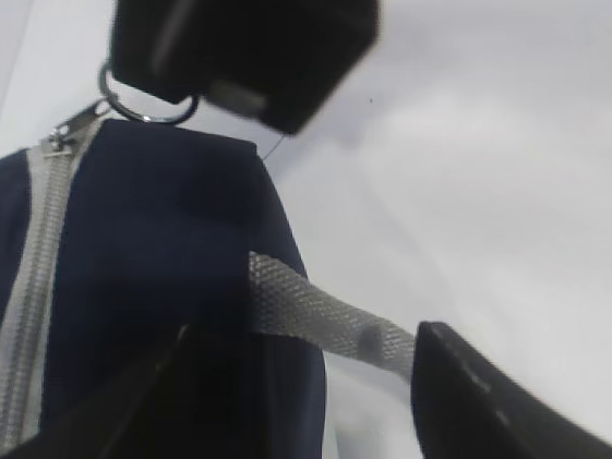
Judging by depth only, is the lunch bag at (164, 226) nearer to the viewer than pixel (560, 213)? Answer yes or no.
Yes.
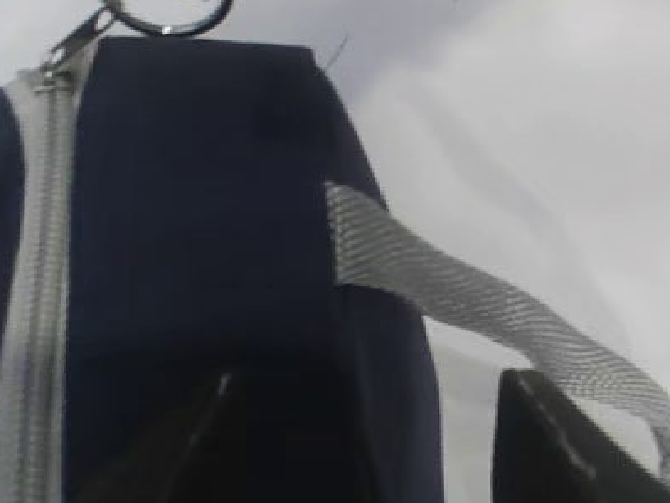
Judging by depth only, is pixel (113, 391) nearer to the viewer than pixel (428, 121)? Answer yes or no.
Yes.
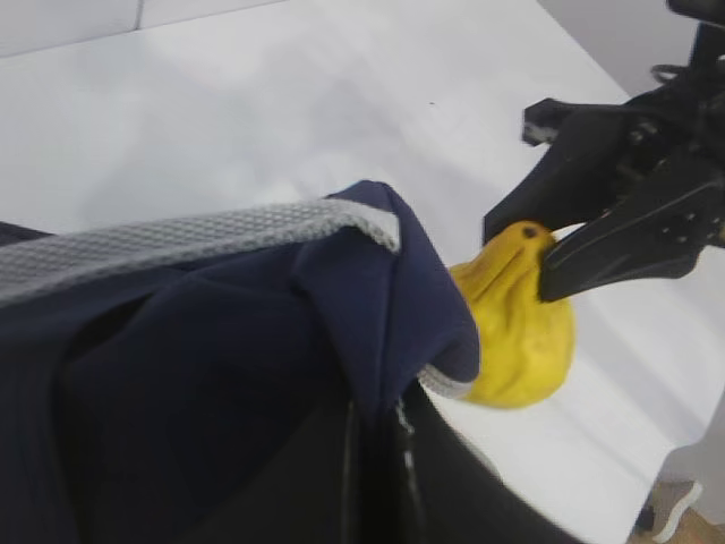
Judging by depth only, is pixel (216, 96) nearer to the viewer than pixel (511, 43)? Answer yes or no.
Yes.
